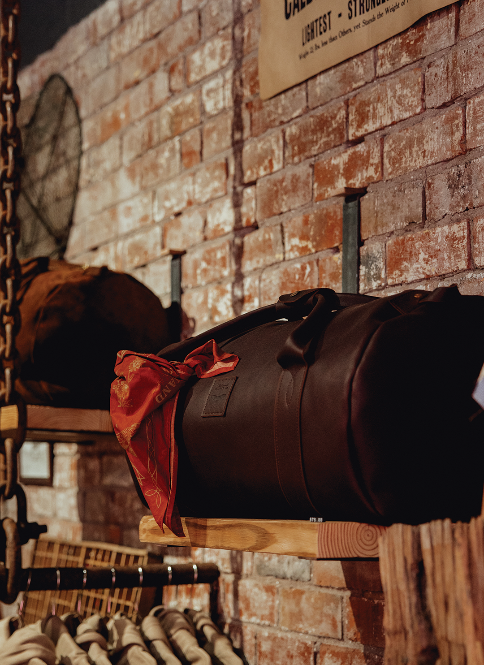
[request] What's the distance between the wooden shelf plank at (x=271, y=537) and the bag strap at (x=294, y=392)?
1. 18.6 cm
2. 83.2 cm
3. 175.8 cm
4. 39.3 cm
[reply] 1.
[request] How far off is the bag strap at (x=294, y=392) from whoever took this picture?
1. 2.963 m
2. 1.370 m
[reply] 2.
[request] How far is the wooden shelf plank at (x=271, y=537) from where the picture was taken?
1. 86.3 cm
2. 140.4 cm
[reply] 2.
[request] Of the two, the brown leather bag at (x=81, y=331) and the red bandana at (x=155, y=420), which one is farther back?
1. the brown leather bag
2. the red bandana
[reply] 1.
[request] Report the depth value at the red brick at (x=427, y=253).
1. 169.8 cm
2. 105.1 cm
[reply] 1.
